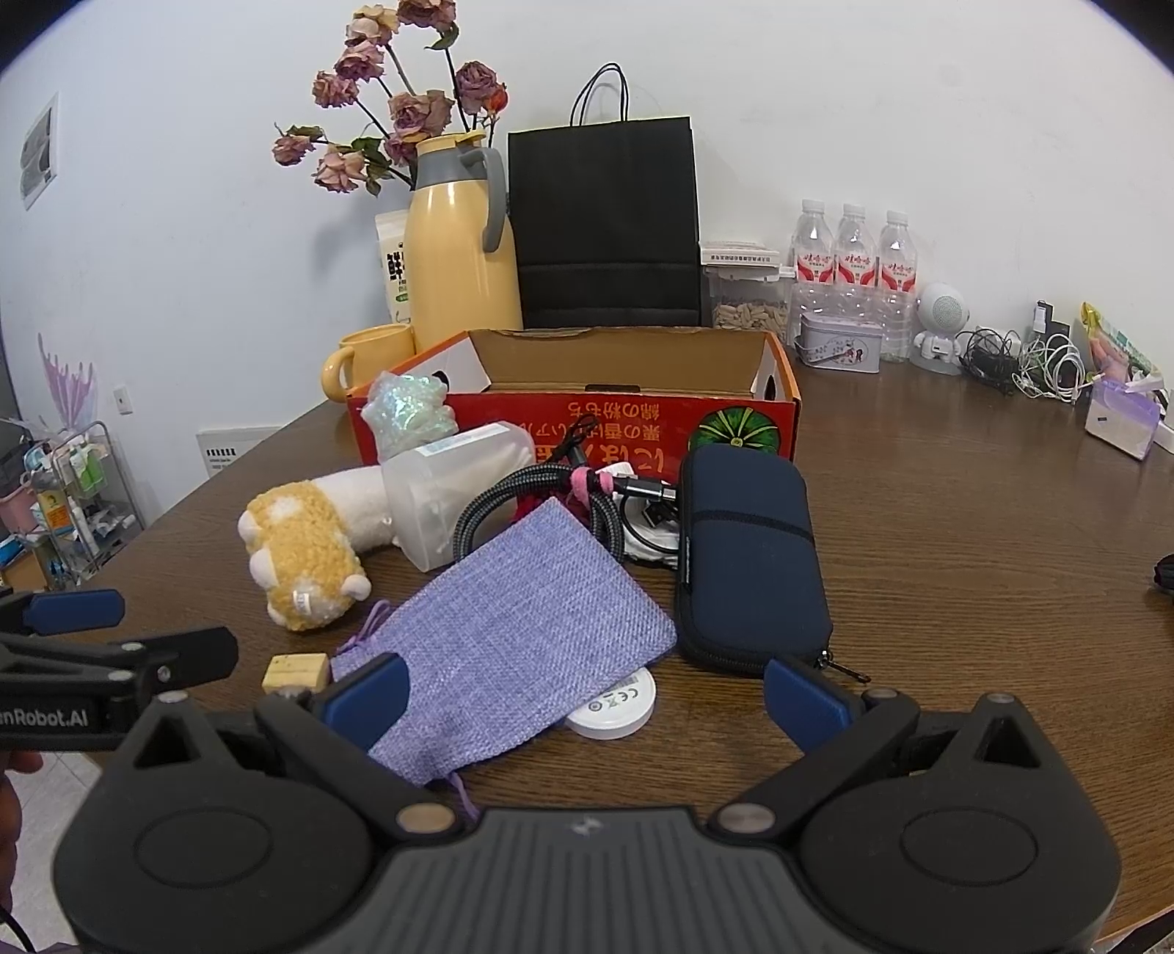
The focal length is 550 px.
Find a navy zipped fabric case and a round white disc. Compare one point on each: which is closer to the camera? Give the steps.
Navy zipped fabric case: at (749, 562), depth ≈ 23.7 cm
Round white disc: at (613, 709), depth ≈ 20.6 cm
Depths: 20.6 < 23.7
Closer: round white disc
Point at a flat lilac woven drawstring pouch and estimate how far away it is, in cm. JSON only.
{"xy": [514, 639], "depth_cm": 22.7}
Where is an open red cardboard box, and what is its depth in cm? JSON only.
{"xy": [734, 423], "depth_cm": 32.5}
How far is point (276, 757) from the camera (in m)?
0.074
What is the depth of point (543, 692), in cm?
20.9
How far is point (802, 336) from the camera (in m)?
0.643
